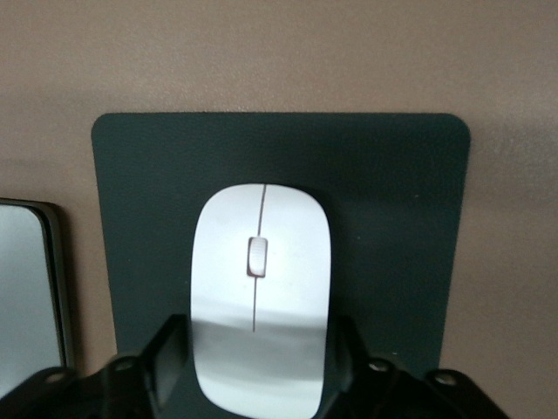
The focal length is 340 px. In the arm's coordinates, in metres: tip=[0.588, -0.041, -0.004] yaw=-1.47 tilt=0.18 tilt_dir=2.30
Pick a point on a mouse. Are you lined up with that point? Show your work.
Mouse: pixel (261, 292)
Spot straight below the gripper: (260, 341)
Offset right in the picture: about 0.005 m
Offset up in the picture: about 0.034 m
Picture right, in the arm's axes = (cos(yaw), sin(yaw)) = (cos(-1.47), sin(-1.47)) = (0.101, -0.995)
Picture up, in the arm's axes = (-sin(yaw), cos(yaw)) = (0.995, 0.101)
Move = offset right * picture right + offset up * picture up = 0.005 * (0.101, -0.995) + 0.034 * (0.995, 0.101) = (0.034, -0.002) m
Target = tip + move = (0.588, -0.041) + (0.034, -0.002) = (0.622, -0.043) m
Length of the move = sqrt(0.034^2 + (-0.002)^2) = 0.034 m
Lined up (within 0.02 m)? 0.034 >= 0.02, so no
